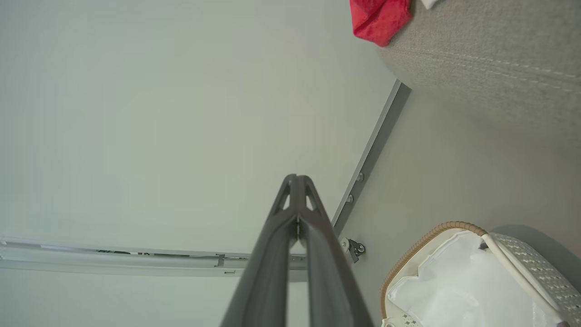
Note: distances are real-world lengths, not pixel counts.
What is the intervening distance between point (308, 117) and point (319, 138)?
0.260 feet

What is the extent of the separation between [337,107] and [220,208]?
1.710 feet

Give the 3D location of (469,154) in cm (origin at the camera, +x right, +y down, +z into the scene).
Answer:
(40.0, -1.7, 48.8)

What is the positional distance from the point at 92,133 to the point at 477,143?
0.953m

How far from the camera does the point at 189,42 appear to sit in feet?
1.745

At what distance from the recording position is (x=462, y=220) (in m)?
0.480

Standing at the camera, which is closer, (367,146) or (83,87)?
(83,87)

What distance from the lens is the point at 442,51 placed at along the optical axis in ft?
0.673

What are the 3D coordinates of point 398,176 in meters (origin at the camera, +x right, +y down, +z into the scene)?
(0.338, 0.044, 0.692)

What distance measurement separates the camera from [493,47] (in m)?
0.156

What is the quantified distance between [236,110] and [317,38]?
28.7 centimetres

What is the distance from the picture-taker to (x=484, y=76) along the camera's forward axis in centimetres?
17.4

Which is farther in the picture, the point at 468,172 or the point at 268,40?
the point at 268,40

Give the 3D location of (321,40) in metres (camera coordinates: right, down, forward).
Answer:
(0.082, -0.315, 0.570)

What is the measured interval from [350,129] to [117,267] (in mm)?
886

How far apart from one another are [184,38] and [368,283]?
0.903m

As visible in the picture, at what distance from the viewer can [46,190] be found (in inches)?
25.29

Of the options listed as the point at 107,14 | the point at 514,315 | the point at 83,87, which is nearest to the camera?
the point at 514,315

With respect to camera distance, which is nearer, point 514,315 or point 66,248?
point 514,315

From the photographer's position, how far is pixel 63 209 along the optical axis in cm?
68.4

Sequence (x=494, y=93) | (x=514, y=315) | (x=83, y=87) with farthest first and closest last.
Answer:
(x=83, y=87)
(x=514, y=315)
(x=494, y=93)

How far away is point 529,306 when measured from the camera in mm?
298

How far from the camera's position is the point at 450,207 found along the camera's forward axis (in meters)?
0.514
